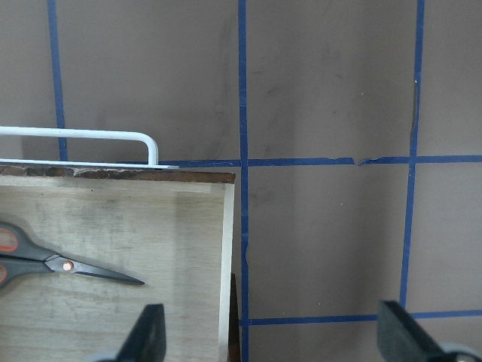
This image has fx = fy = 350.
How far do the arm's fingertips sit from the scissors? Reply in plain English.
The gap is 31.1 centimeters.
